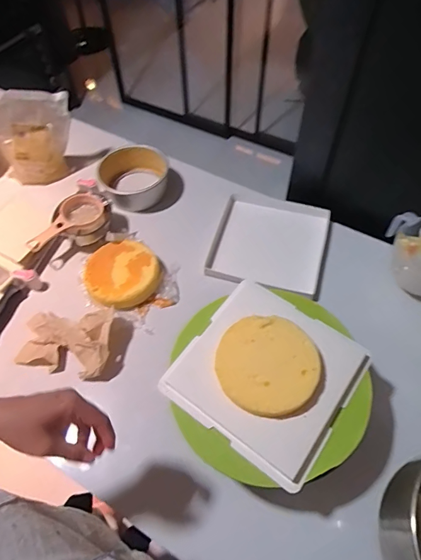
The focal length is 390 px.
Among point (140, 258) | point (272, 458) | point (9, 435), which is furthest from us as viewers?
point (140, 258)

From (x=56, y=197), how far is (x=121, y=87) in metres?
1.784

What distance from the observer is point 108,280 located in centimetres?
77.2

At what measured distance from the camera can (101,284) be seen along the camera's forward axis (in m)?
0.767

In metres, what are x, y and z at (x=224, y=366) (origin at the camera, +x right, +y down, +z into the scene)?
(0.020, 0.123, 0.550)

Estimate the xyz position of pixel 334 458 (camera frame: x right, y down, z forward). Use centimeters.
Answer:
(16.4, 23.6, 51.1)

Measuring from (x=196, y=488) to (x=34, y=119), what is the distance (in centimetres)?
84.3

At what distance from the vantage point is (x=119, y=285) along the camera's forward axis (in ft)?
2.459

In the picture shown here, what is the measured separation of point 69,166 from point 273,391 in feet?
2.556

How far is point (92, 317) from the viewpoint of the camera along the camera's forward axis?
0.727 meters

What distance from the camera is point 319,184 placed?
853 mm

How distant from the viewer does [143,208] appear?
895 millimetres

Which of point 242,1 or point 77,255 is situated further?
point 242,1

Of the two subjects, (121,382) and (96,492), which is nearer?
(96,492)

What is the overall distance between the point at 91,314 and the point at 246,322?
316mm

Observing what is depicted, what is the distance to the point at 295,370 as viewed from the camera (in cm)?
54.1

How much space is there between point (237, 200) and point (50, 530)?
0.738 metres

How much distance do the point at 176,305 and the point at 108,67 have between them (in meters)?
2.196

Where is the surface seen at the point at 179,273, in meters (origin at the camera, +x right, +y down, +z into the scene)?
(-0.065, -0.014, 0.804)

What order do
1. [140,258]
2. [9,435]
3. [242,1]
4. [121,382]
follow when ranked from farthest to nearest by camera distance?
[242,1]
[140,258]
[121,382]
[9,435]

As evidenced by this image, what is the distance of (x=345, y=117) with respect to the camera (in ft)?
2.394

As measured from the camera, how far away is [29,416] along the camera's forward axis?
393mm

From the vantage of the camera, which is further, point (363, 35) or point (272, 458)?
point (363, 35)
